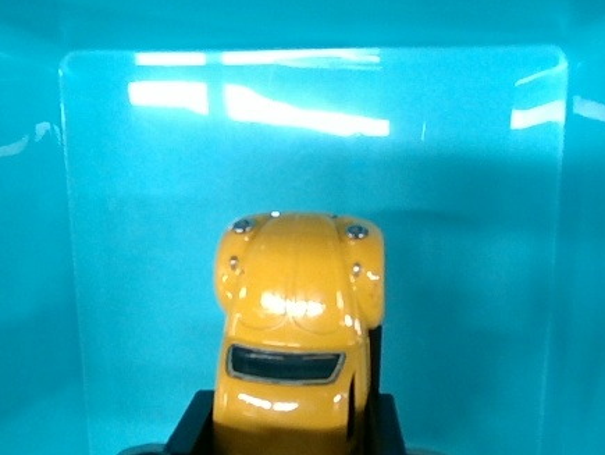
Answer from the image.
- What's the range from the camera to the car located at (294,344)?
- Somewhere near 13.9 centimeters.
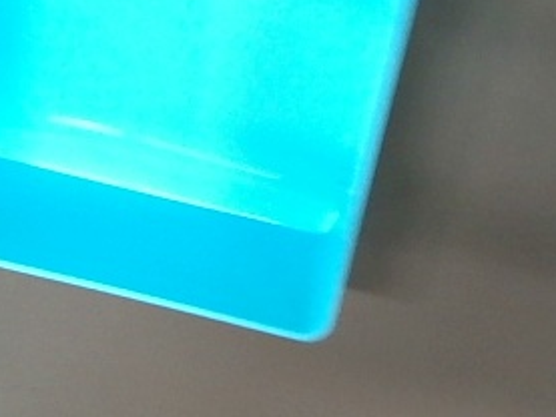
- What's the range from the camera to point (294,373)?
- Somewhere near 51.8 centimeters.
